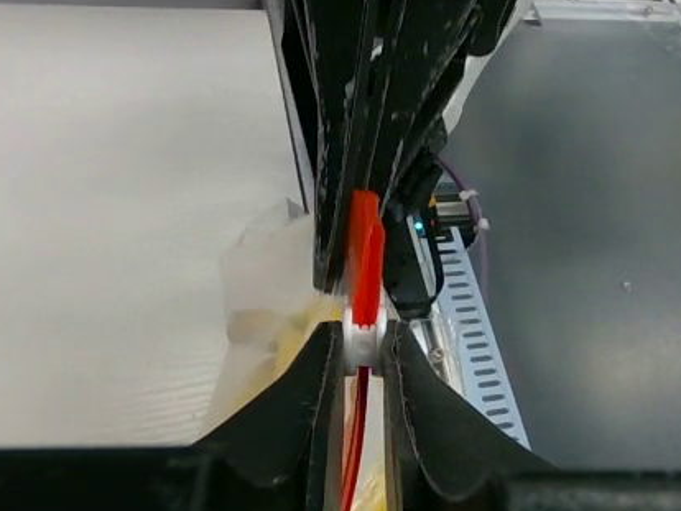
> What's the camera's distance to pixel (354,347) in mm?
Close to 135 millimeters.
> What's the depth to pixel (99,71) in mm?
I'd say 575 millimeters.
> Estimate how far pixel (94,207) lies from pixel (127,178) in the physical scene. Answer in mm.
Estimated: 37 millimeters.
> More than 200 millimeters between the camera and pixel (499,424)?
Yes
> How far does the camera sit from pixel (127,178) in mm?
Looks like 522 millimeters.
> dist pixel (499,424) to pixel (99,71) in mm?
~452 millimeters
